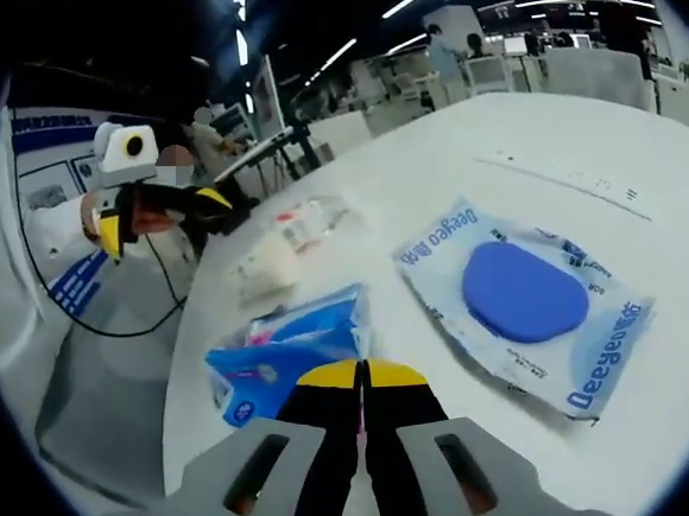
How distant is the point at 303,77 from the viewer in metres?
3.951

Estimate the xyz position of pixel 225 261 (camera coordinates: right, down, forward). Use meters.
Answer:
(-0.250, 0.010, 0.484)

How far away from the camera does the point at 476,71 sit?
1806 millimetres

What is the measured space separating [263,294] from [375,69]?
5.225 metres

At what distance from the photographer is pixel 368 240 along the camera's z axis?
30.3cm

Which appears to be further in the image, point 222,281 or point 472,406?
point 222,281

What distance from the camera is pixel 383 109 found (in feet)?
13.446

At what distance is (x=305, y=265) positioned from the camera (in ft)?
1.074

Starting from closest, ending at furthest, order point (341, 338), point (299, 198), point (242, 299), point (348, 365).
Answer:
1. point (348, 365)
2. point (341, 338)
3. point (242, 299)
4. point (299, 198)

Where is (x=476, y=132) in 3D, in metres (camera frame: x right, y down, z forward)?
(0.285, -0.271, 0.439)

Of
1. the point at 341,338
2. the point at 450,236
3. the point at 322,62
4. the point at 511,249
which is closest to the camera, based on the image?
the point at 341,338

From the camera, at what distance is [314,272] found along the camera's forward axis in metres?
0.305

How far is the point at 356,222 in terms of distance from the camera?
35.2 cm

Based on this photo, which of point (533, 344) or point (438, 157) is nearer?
point (533, 344)

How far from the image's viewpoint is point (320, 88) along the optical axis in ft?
13.609

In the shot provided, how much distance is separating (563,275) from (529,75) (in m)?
3.793

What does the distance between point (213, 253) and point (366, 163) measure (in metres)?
0.437

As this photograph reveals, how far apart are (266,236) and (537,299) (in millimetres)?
287

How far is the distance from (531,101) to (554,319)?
768 millimetres

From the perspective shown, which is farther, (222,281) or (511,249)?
(222,281)

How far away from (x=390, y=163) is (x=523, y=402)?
0.484 meters

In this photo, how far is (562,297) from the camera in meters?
0.121

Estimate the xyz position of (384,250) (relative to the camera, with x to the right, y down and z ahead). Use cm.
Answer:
(4.4, -0.8, 27.4)
